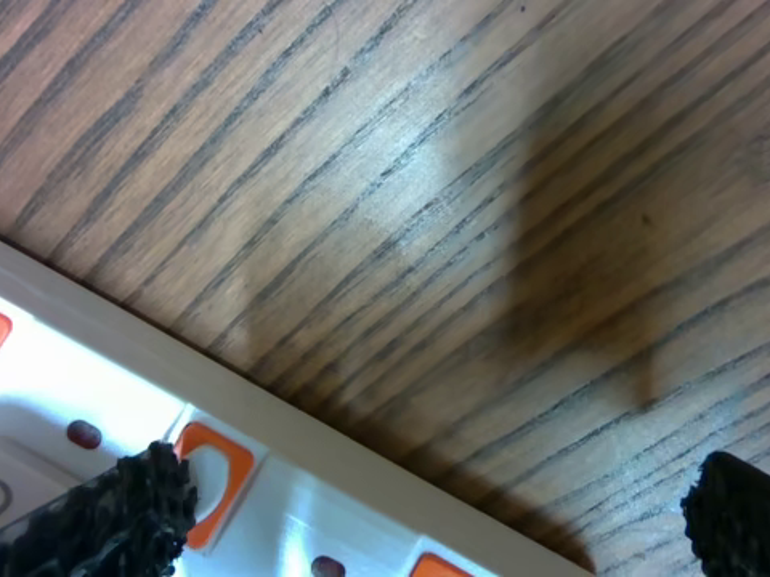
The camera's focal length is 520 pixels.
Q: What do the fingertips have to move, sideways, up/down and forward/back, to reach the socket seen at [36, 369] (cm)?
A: left by 8 cm, then up by 2 cm, then forward by 1 cm
